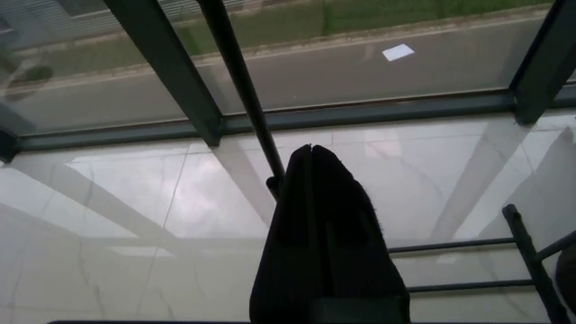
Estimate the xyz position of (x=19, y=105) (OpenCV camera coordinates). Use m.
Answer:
(-1.443, -0.305, 1.593)

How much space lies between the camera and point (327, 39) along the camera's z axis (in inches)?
46.49

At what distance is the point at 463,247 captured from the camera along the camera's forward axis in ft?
3.497

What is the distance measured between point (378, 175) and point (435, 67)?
0.524 metres

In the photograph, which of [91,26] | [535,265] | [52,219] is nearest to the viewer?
[535,265]

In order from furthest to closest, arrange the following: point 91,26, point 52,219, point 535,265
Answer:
point 52,219, point 91,26, point 535,265

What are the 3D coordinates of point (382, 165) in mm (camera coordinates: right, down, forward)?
(431, 14, 1302)

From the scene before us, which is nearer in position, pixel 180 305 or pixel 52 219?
pixel 180 305

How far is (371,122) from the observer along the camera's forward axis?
4.700 feet

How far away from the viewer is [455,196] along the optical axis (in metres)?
1.168

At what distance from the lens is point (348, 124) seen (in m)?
1.453

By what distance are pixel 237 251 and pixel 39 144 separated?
1.467 meters

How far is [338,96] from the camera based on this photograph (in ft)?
4.692

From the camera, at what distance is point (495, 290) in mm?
982

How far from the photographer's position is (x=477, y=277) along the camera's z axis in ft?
3.310

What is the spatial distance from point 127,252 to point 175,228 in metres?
0.235

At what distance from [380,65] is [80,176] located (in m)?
1.644

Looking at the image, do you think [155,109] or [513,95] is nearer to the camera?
[513,95]

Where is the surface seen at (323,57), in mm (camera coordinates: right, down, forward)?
(165, -447, 1250)

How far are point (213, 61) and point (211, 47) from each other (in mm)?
74

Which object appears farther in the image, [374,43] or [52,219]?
[52,219]

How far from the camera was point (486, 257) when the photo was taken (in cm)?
103.6

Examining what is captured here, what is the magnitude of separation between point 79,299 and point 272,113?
1.185 m
